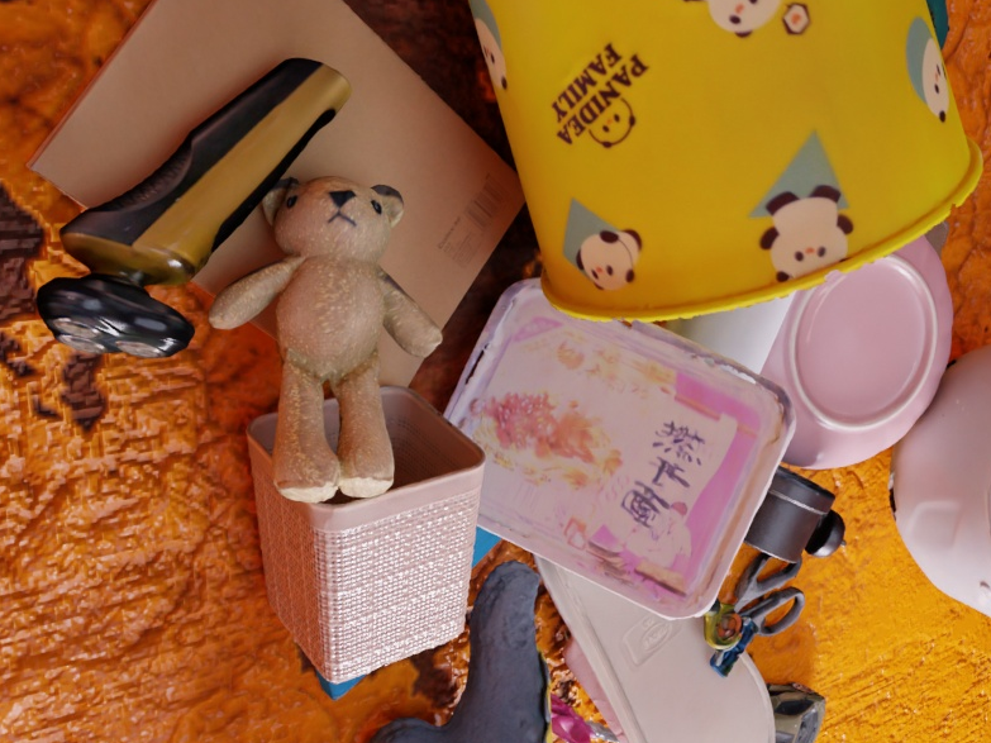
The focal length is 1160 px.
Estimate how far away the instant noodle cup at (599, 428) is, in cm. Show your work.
Opposite edges: (461, 374), (755, 515)
Actual span parallel to the image plane ≈ 17.8 cm
Apparent span = sqrt((755 - 461)^2 + (515 - 374)^2) = 326 px
Depth = focal length * actual span / apparent span = 1160 * 17.8 / 326 = 63.3 cm
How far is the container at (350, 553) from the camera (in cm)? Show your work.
Opposite edges: (382, 388), (382, 666)
Actual span parallel to the image plane ≈ 13.7 cm
Apparent span = 666 - 388 = 278 px
Depth = focal length * actual span / apparent span = 1160 * 13.7 / 278 = 57.2 cm
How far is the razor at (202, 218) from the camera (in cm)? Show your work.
Opposite edges: (288, 58), (93, 354)
Actual span parallel to the image plane ≈ 15.2 cm
Apparent span = sqrt((288 - 93)^2 + (354 - 58)^2) = 354 px
Depth = focal length * actual span / apparent span = 1160 * 15.2 / 354 = 49.8 cm
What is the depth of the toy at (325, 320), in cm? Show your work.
Opposite edges: (325, 176), (325, 502)
Actual span parallel to the image plane ≈ 14.5 cm
Apparent span = 502 - 176 = 326 px
Depth = focal length * actual span / apparent span = 1160 * 14.5 / 326 = 51.6 cm
